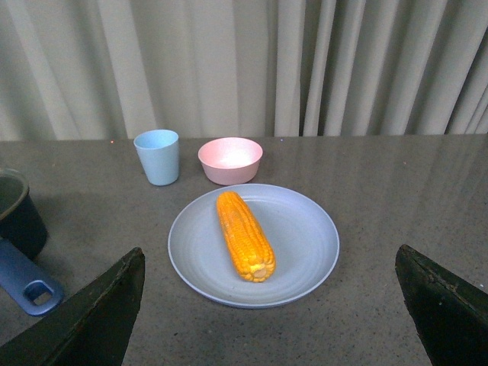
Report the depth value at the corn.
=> 350 mm
